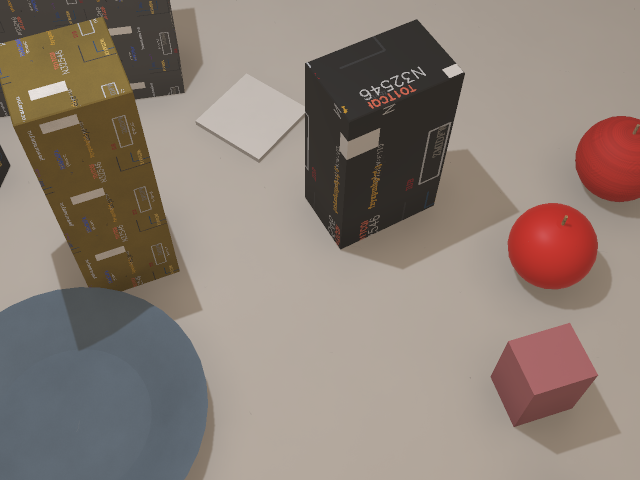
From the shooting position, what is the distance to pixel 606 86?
2.564 ft

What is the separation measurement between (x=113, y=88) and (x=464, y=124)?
0.375 m

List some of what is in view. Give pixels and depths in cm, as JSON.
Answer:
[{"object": "block", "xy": [542, 374], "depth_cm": 55.1}, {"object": "tile", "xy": [252, 117], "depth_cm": 74.6}]

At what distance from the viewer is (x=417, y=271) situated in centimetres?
66.7

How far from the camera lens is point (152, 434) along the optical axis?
1.915 feet

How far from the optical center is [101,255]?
1.972 feet

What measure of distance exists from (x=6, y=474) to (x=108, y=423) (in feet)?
0.251

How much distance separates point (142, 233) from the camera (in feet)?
1.967

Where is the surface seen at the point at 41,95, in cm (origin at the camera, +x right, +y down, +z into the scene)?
(-16.5, -8.6, 47.8)

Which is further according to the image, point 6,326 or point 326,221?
point 326,221

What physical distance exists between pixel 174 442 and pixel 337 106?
26.3 cm

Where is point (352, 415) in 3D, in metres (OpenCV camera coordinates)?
(0.024, 0.131, 0.599)

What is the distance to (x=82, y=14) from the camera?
668 mm

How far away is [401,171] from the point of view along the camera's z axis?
62.6cm

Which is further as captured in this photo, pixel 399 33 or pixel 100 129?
pixel 399 33

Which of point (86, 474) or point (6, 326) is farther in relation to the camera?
point (6, 326)

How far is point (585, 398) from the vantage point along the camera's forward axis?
1.999 ft

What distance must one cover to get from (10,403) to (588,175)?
49.5 centimetres
